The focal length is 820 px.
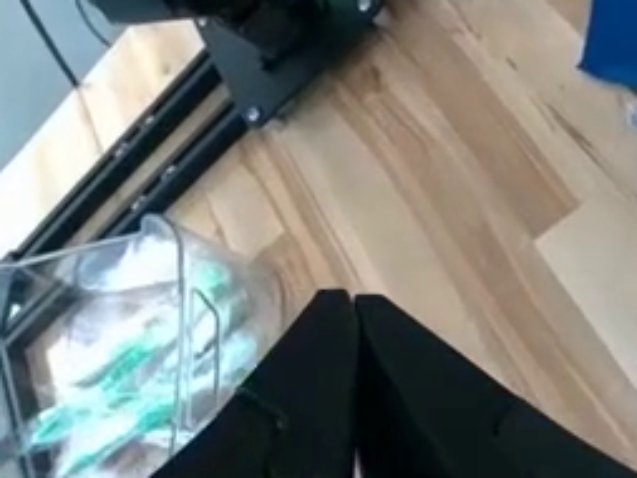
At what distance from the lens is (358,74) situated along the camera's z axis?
54.3cm

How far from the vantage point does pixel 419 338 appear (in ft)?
0.298

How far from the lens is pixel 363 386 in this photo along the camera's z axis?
8.9 centimetres

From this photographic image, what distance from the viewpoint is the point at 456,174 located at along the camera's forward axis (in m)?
0.483

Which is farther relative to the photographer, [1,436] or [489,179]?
[1,436]

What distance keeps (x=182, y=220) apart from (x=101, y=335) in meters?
0.108

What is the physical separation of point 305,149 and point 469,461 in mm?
499

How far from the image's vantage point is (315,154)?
0.550 meters

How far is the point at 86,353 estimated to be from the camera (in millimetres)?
623

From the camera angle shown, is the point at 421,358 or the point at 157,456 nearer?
the point at 421,358

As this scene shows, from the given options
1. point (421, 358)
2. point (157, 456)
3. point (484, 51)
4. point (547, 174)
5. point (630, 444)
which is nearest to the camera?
point (421, 358)

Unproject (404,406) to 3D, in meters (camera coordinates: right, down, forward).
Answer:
(0.008, 0.015, 0.077)

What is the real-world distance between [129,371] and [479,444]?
541 millimetres

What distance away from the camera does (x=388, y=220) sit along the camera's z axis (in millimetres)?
505

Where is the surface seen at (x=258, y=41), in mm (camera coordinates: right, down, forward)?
(-41, -132, 539)

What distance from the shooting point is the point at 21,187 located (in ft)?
2.409

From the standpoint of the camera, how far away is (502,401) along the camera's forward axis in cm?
7.6

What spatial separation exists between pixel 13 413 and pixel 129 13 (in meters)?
0.346

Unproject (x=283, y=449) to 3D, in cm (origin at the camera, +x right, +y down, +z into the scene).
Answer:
(-0.3, 1.7, 6.6)

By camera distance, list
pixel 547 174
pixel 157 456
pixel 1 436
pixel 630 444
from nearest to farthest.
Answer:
1. pixel 630 444
2. pixel 547 174
3. pixel 157 456
4. pixel 1 436

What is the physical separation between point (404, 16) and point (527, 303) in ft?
0.680
